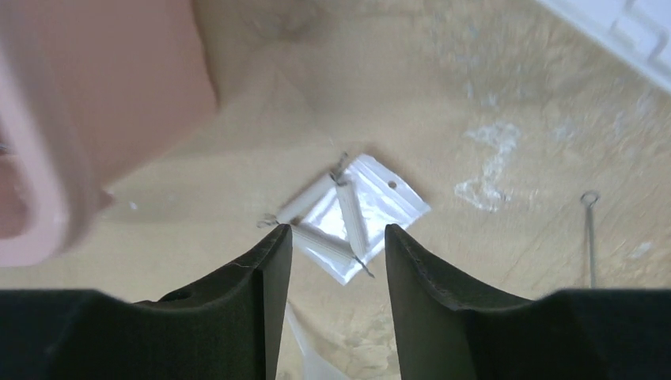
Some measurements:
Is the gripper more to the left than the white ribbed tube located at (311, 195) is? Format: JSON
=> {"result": false}
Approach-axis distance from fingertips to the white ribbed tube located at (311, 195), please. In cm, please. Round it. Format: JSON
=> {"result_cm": 7}
